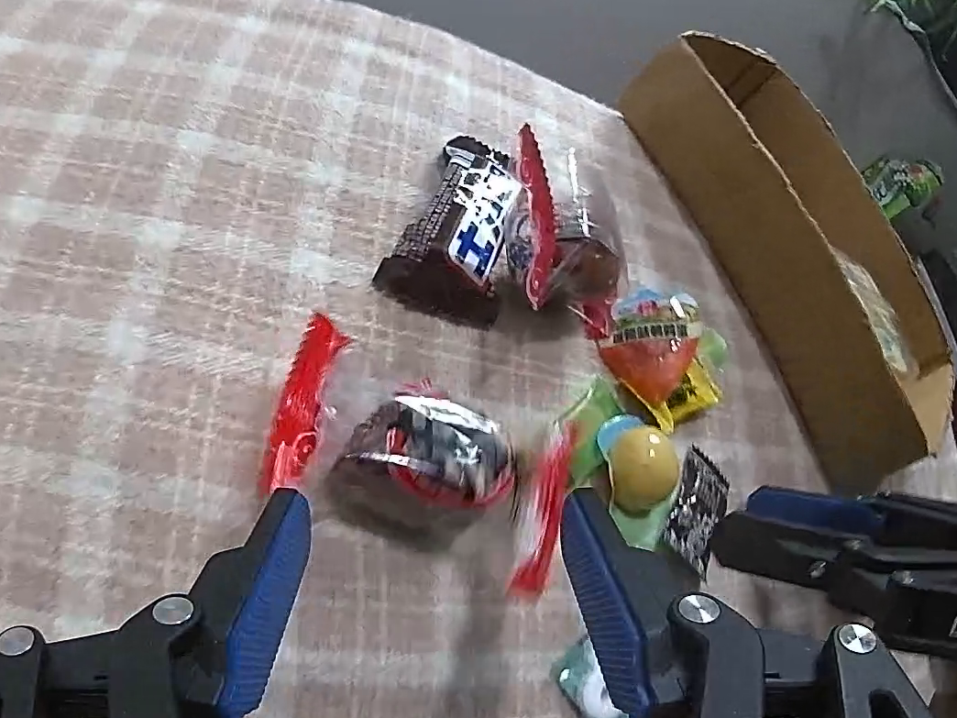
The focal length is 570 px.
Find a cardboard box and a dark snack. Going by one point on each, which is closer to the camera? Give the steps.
Cardboard box: pixel (749, 157), depth ≈ 22.4 cm
Dark snack: pixel (428, 458), depth ≈ 12.7 cm
Comparison: 12.7 < 22.4
Closer to the camera: dark snack
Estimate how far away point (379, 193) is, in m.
0.191
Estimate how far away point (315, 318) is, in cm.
15.6
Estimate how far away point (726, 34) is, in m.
0.579
